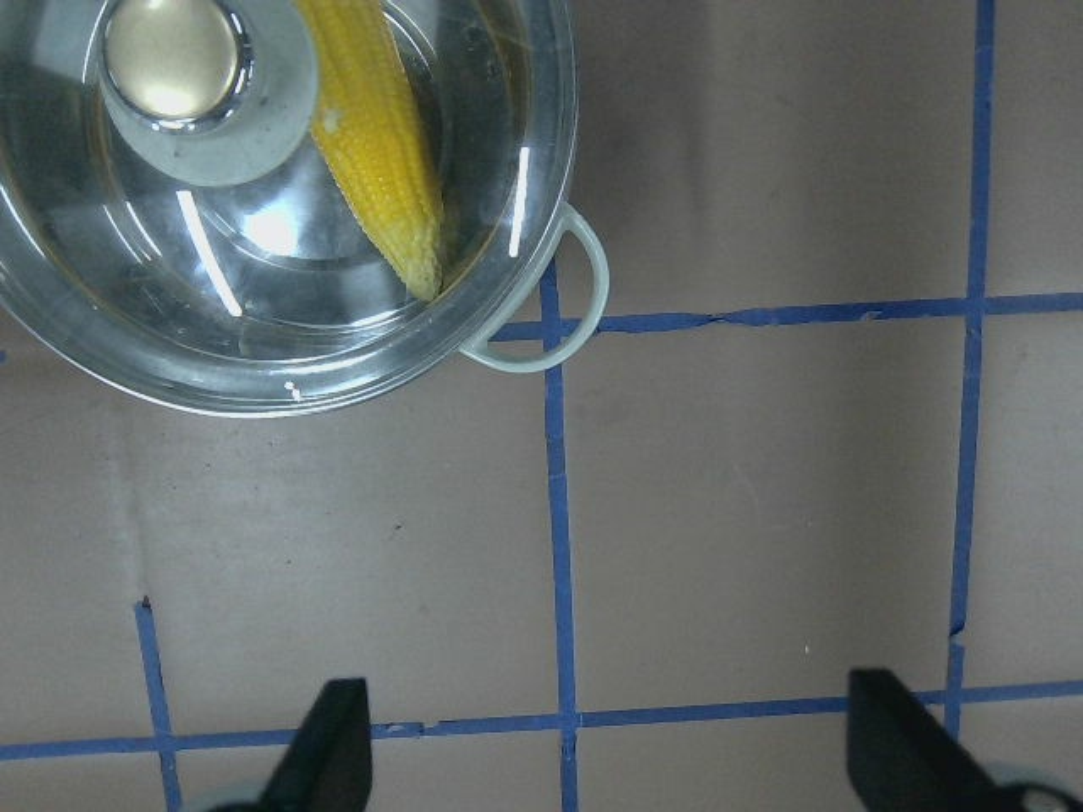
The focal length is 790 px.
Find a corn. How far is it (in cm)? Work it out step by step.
Position in the image: (366, 122)
Edge pixels: (326, 160), (424, 132)
Size in the image = sqrt((424 - 326)^2 + (160 - 132)^2) = 102 px
True size: about 4.2 cm
Distance = focal length * true size / size in the image = 790 * 4.2 / 102 = 32.5 cm
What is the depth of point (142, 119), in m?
0.224
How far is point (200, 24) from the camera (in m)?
0.219
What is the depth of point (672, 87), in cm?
41.5
